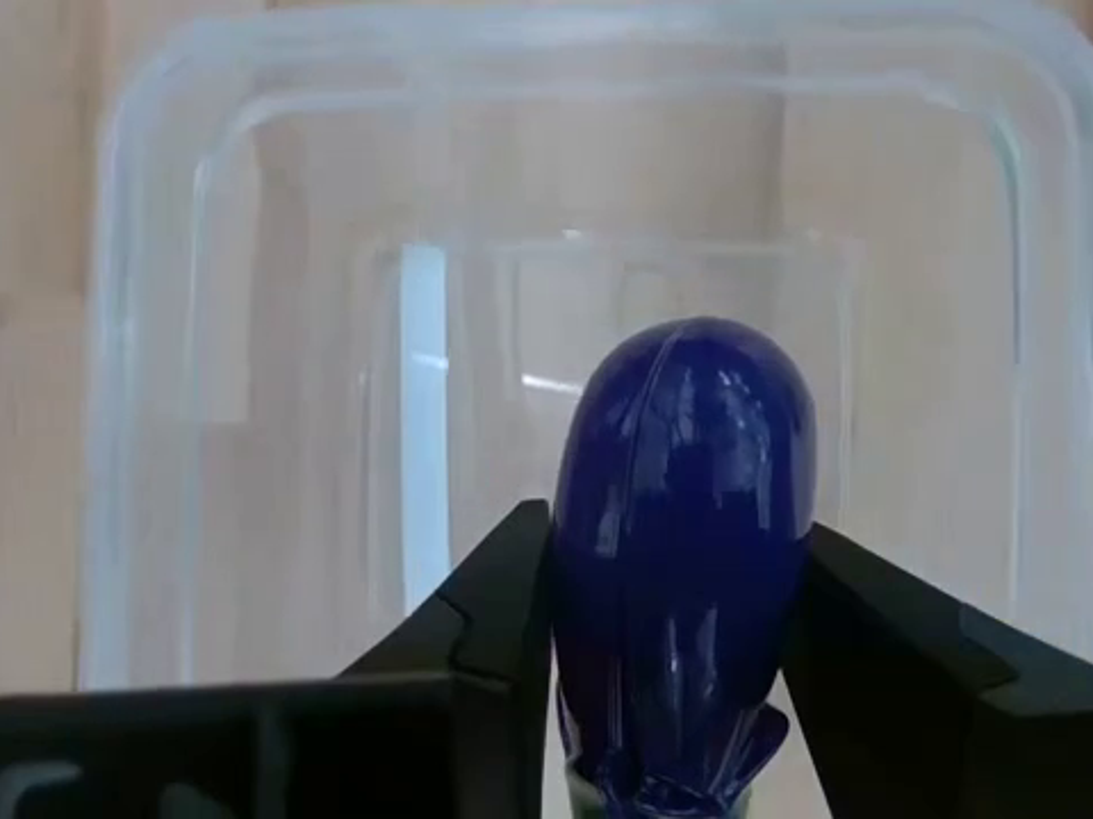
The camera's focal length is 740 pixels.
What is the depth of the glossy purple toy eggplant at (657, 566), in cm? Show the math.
True size ≈ 2.9 cm
Endpoints: (552, 558), (797, 578)
Size in pixels = √((797 − 552)² + (578 − 558)²) = 246 px
Distance from the camera = focal length × true size / size in pixels = 740 × 2.9 / 246 = 8.7 cm
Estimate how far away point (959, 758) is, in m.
0.06
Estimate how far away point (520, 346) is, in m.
0.19
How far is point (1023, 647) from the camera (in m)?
0.07
